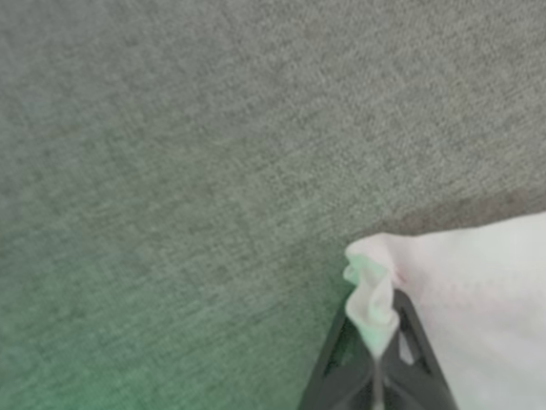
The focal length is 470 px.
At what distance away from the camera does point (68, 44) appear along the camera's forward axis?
0.382 ft

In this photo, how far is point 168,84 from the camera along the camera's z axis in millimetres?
116

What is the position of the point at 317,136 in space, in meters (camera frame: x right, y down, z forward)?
(0.011, -0.017, 0.114)

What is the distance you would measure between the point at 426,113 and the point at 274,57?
4.0 cm

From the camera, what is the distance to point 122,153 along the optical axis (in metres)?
0.11

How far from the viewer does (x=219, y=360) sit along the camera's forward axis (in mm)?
110

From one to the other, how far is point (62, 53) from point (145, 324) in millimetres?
63

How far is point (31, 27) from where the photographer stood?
0.12 m

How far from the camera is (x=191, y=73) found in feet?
0.38

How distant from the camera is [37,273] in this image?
0.366ft

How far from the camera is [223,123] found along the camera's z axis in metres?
0.11

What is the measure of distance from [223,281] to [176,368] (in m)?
0.02

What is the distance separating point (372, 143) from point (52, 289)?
0.08 meters

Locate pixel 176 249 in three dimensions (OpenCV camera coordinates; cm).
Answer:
(-2.1, 1.0, 11.1)

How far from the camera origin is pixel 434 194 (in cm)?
11.3

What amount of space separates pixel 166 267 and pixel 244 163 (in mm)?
29

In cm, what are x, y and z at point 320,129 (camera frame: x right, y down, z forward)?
(1.2, -1.9, 11.4)

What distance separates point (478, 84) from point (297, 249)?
64mm
